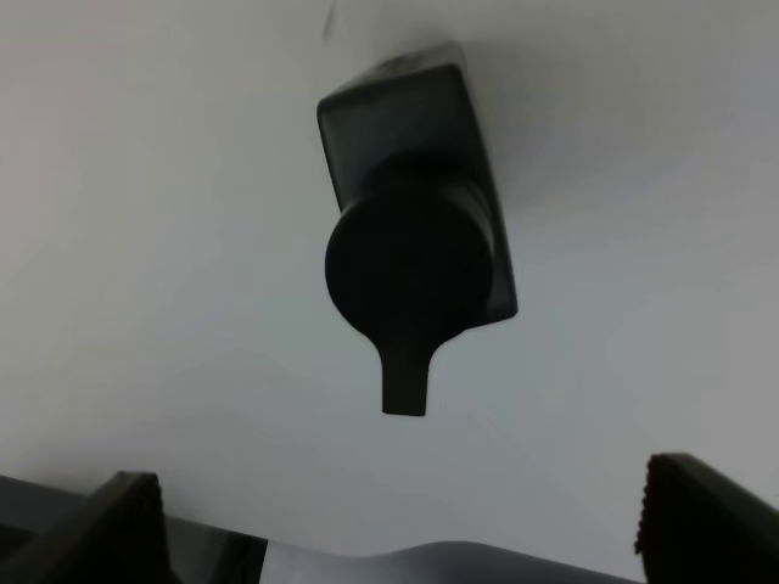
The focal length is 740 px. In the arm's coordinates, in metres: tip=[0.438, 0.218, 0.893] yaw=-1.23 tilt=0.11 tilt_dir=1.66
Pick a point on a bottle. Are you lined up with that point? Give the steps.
Bottle: pixel (419, 250)
Where the gripper would land: (423, 402)
Error right in the picture: about -0.001 m
Error up in the picture: about 0.032 m
Picture right, in the arm's axes = (cos(yaw), sin(yaw)) = (cos(-1.23), sin(-1.23)) = (0.334, -0.942)
Picture up, in the arm's axes = (-sin(yaw), cos(yaw)) = (0.942, 0.334)
Move = error right * picture right + error up * picture up = -0.001 * (0.334, -0.942) + 0.032 * (0.942, 0.334) = (0.030, 0.012) m
New position = tip + move = (0.438, 0.218) + (0.030, 0.012) = (0.468, 0.230) m
Length of the move = sqrt(0.030^2 + 0.012^2) = 0.032 m
Lined up (within 0.02 m)? 0.032 >= 0.02, so no
